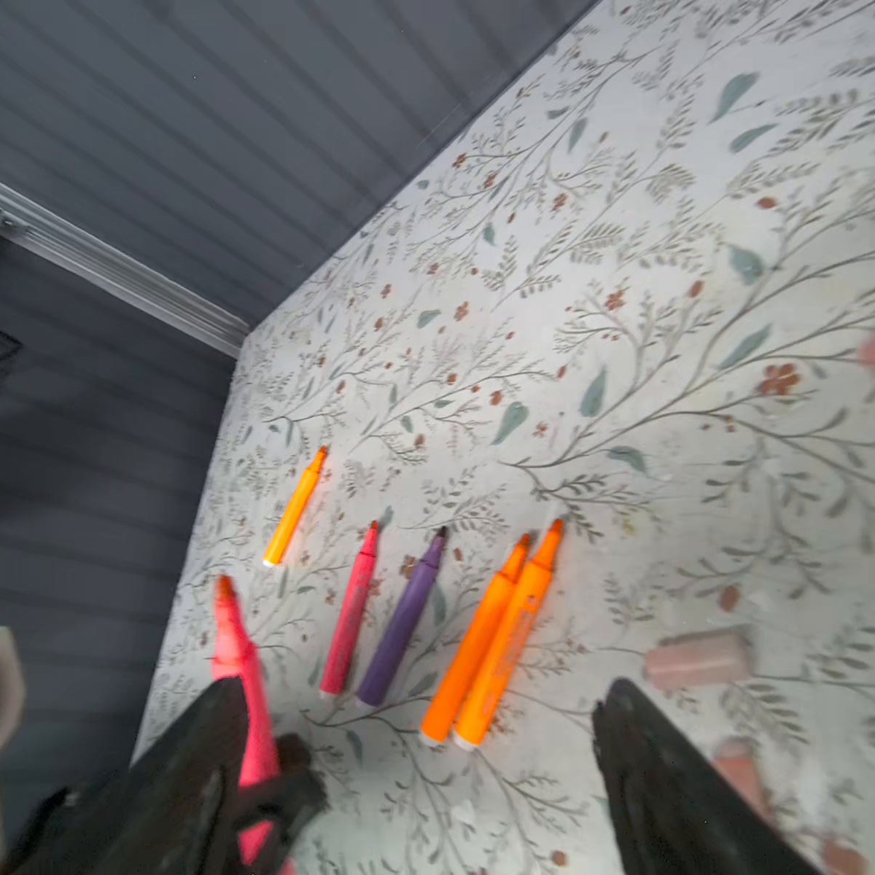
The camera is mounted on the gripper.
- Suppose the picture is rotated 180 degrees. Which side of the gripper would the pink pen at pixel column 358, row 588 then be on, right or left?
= right
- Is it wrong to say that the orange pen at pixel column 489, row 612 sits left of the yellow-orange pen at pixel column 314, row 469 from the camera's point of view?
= yes
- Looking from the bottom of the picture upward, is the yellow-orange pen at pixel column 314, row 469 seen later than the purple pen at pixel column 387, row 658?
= yes
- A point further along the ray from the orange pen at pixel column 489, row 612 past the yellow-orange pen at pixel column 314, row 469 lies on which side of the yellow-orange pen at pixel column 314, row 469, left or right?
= left
